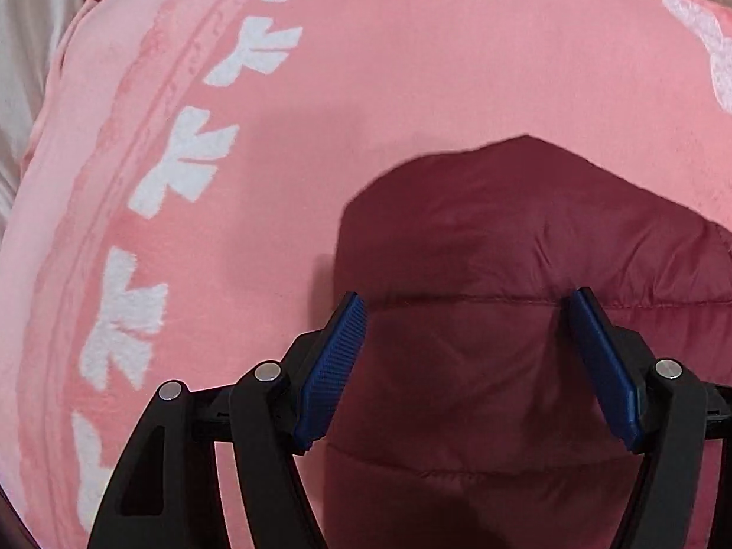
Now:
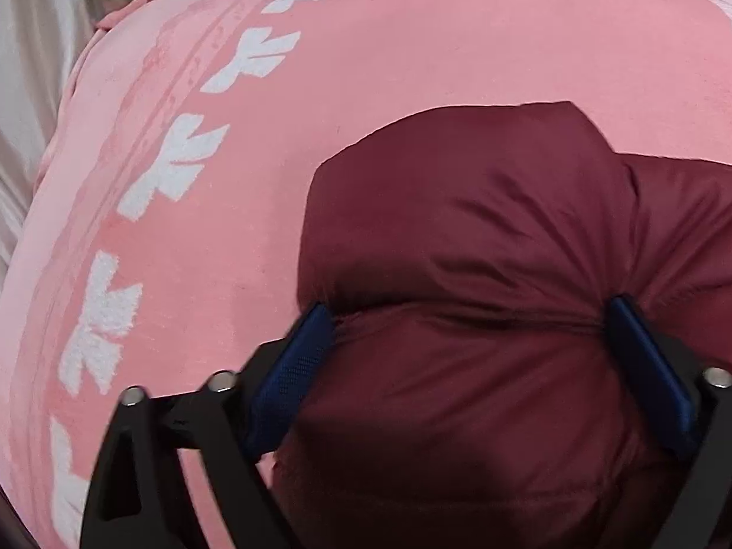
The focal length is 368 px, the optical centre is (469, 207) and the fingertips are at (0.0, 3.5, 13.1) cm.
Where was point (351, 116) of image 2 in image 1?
[355, 124]
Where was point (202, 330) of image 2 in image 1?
[237, 329]
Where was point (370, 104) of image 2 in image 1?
[373, 115]
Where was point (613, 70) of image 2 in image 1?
[590, 107]
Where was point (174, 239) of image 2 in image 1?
[196, 241]
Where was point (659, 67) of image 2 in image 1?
[632, 106]
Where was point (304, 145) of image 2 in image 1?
[314, 151]
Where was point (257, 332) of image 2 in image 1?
[290, 331]
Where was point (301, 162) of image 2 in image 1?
[314, 174]
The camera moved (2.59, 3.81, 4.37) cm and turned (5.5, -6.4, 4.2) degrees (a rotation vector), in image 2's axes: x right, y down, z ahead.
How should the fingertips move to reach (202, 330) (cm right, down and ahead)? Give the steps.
Same point in image 1: (237, 329)
Lens distortion: too large to triangulate
Depth ≈ 15.1 cm
Right of the camera ≈ -14.3 cm
Down from the camera ≈ 6.6 cm
Offset = (right, down, depth) − fingertips = (-14.3, 6.6, 15.1) − (0.0, 3.5, 13.1) = (-14.3, 3.1, 2.0) cm
Between the fingers? no
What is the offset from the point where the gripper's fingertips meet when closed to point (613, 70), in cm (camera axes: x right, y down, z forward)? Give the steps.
Same point in image 1: (590, 107)
Lens distortion: too large to triangulate
Depth ≈ 26.1 cm
Right of the camera ≈ 11.4 cm
Down from the camera ≈ -10.8 cm
Offset = (right, down, depth) − fingertips = (11.4, -10.8, 26.1) − (0.0, 3.5, 13.1) = (11.4, -14.3, 13.0) cm
Between the fingers? no
